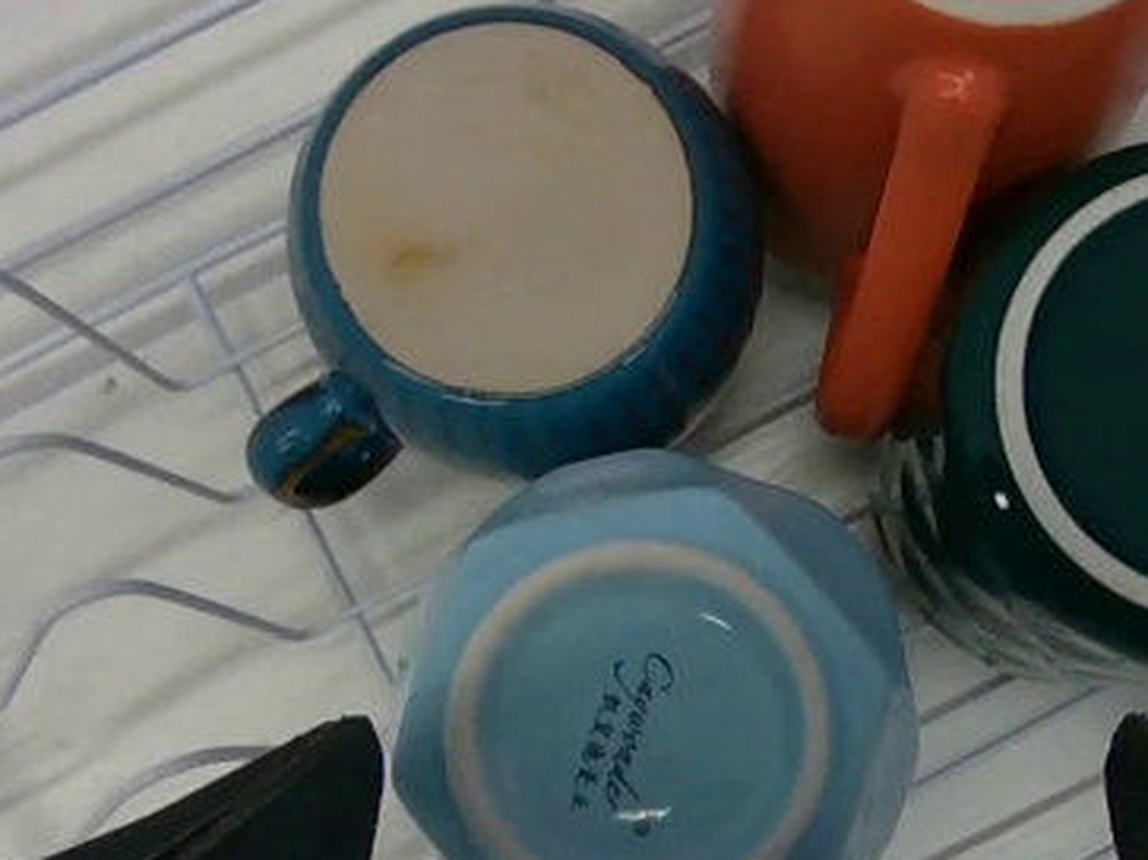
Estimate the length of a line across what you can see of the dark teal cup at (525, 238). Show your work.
Actual size ≈ 8.0 cm
Edges: (290, 273), (757, 205)
Apparent size = √((757 − 290)² + (273 − 205)²) = 472 px
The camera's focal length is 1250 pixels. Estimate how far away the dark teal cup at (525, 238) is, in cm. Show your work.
Distance = focal length × actual size / apparent size = 1250 × 8.0 / 472 = 21.2 cm
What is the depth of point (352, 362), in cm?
21.0
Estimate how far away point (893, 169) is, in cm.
18.5
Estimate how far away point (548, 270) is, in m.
0.205
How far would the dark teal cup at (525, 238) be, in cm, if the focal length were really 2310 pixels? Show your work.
Distance = focal length × actual size / apparent size = 2310 × 8.0 / 472 = 39.2 cm
